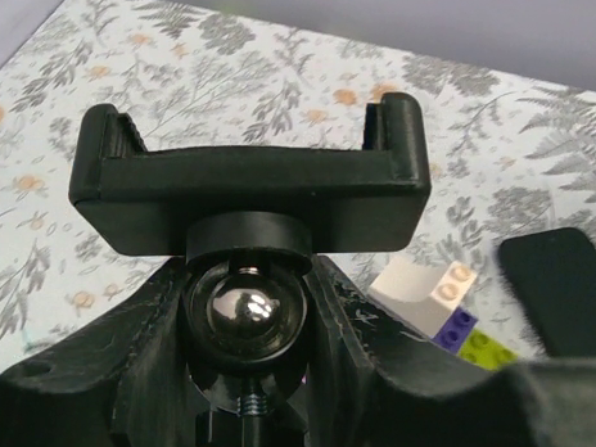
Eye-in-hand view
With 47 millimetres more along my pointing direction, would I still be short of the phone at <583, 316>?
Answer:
yes
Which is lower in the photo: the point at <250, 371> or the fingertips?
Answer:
In the photo, the point at <250, 371> appears lower than the fingertips.
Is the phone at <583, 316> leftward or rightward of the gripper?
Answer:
From what I can see, right.
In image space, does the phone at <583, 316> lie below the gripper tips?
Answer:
Yes.
